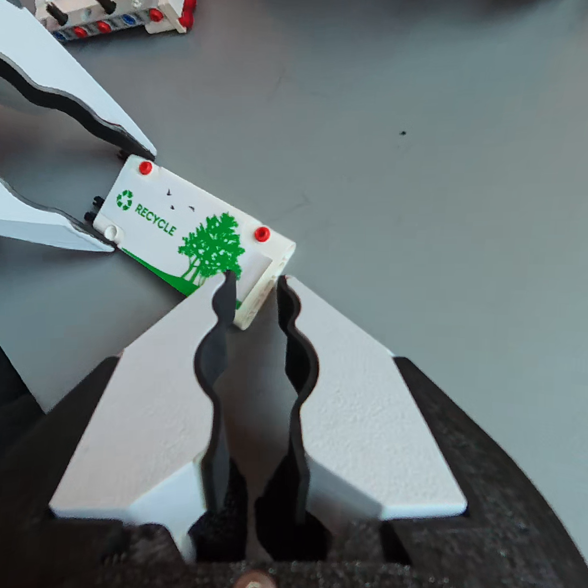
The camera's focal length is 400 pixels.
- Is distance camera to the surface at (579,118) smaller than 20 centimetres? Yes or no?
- yes
